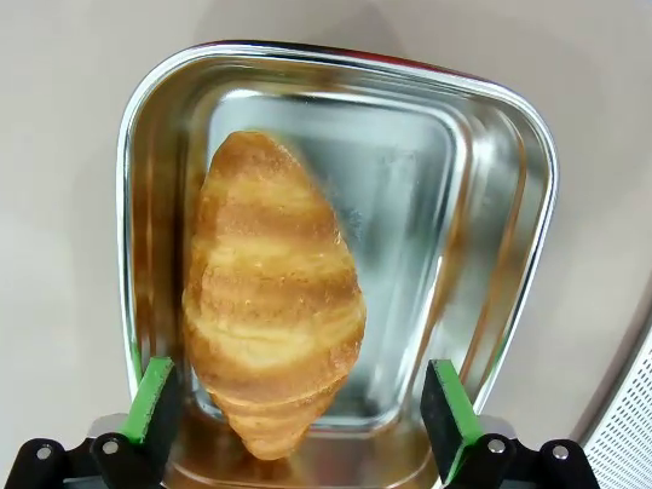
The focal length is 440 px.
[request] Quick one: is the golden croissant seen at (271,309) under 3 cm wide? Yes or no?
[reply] No
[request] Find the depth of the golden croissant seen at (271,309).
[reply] About 13.9 cm
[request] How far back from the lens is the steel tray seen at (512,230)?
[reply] About 13.4 cm
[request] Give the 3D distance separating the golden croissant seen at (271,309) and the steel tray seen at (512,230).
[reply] About 8.3 cm
